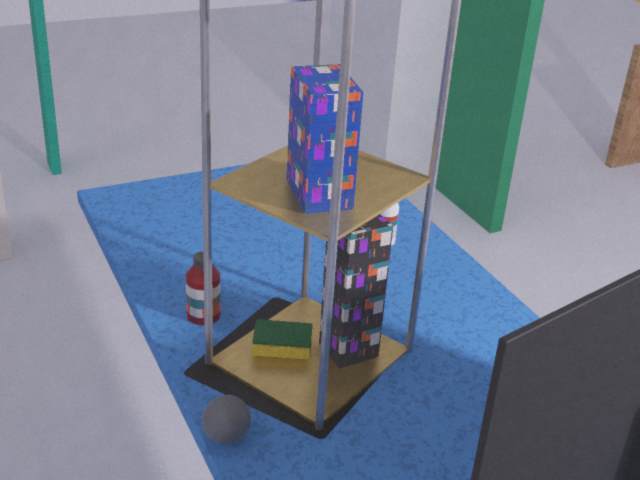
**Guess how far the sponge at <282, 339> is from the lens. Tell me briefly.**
The camera is 4.5 feet from the sponge at <282, 339>.

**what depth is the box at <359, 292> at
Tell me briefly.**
It's roughly 4.3 feet from the lens.

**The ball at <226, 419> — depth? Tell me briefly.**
Somewhere near 3.9 feet.

